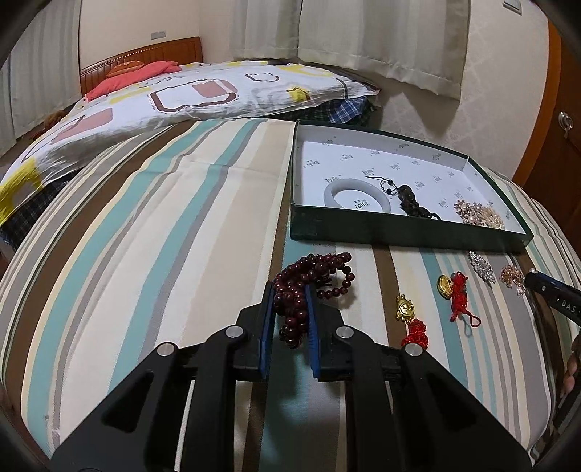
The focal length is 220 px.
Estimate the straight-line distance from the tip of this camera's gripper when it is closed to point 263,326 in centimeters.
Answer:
5.4

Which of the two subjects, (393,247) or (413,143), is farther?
(413,143)

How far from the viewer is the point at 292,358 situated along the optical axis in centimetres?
11.6

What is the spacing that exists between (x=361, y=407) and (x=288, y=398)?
78 millimetres

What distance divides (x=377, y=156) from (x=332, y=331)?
0.303 meters

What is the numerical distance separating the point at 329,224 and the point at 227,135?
0.844 feet

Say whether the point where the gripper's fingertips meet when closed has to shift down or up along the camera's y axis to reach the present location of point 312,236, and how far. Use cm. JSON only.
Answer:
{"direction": "up", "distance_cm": 3.3}

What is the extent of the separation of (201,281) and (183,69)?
2.274 meters

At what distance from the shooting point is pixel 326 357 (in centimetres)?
6.4

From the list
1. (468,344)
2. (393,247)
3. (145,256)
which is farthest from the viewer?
(393,247)

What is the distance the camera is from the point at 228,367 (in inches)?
2.20

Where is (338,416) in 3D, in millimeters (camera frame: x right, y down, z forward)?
(26, 101, 91)

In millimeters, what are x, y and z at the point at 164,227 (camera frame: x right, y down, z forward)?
(-116, -7, 182)

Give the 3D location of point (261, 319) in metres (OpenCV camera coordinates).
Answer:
(-0.011, 0.033, 0.081)

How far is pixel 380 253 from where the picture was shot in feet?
0.581

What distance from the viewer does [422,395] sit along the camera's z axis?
0.131 feet

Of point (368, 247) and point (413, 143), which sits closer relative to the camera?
point (368, 247)

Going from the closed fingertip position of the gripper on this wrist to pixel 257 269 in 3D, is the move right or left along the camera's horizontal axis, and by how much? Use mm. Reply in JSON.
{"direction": "left", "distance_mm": 24}

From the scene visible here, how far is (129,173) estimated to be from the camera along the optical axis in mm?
251

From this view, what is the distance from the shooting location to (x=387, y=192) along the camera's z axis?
24.0cm

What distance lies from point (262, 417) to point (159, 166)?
0.303 meters

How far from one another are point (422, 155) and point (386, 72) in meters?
0.716

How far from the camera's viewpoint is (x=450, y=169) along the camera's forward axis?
1.055ft

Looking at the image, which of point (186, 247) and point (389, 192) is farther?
point (389, 192)

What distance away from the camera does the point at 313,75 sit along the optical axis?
75.7 centimetres

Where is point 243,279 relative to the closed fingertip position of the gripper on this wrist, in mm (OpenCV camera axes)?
(-33, -3, 23)

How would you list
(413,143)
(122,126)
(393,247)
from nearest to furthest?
(393,247) < (413,143) < (122,126)
